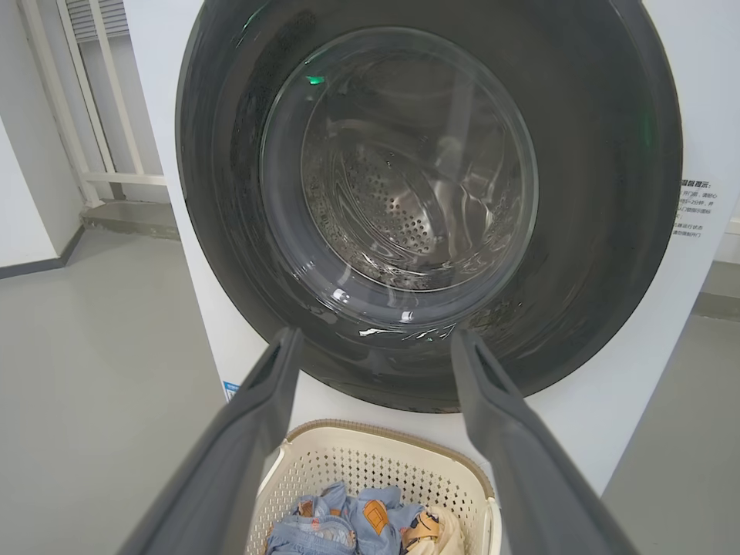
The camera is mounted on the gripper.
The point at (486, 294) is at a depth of 39.3 centimeters.
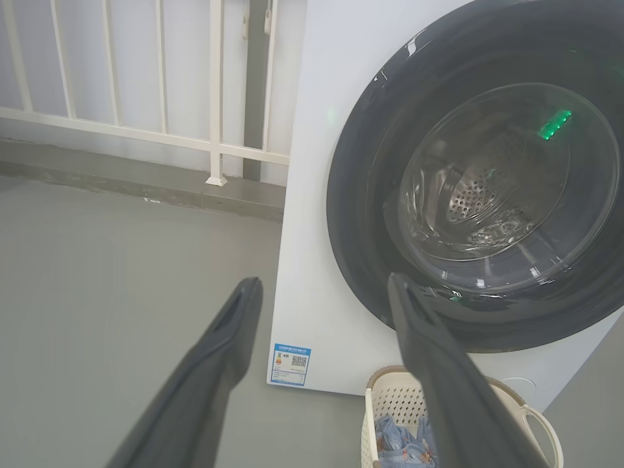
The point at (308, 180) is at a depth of 42.7 centimeters.
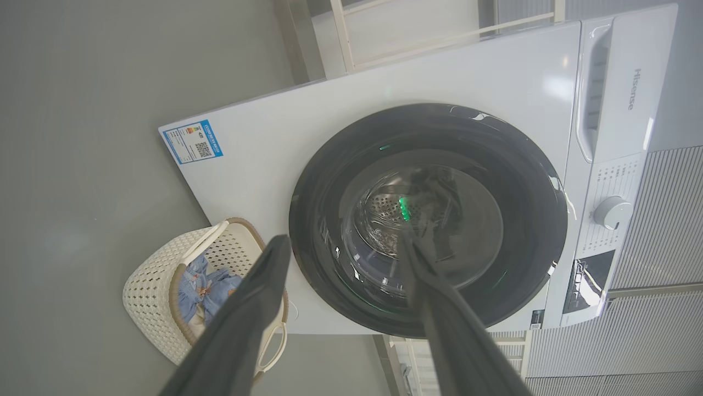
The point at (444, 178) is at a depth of 49.6 centimeters.
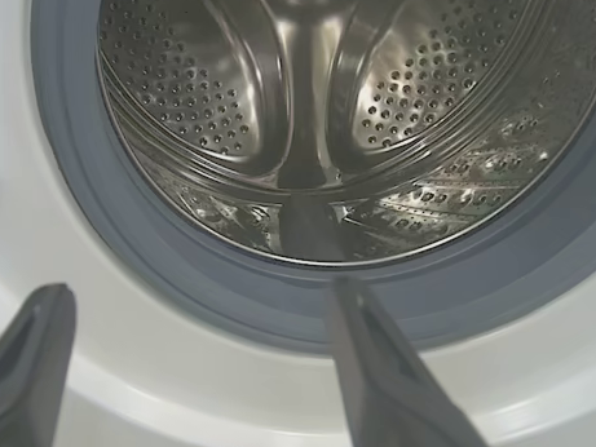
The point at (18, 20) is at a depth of 26.0 centimeters.
